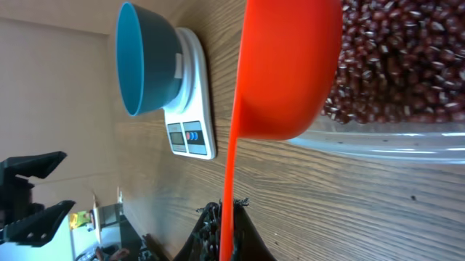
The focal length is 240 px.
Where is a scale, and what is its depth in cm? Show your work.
Location: (187, 116)
Opposite edges: (178, 27), (192, 156)
Size in the image = √((192 − 178)² + (156 − 27)²) = 130 px
Physical size ≈ 20.9 cm
Distance = focal length × physical size ÷ size in the image = 240 × 20.9 ÷ 130 = 38.6 cm
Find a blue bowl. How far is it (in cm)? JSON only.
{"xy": [149, 49], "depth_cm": 29.3}
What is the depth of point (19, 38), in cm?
86.1
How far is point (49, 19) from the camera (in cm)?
81.7
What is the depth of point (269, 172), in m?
0.28
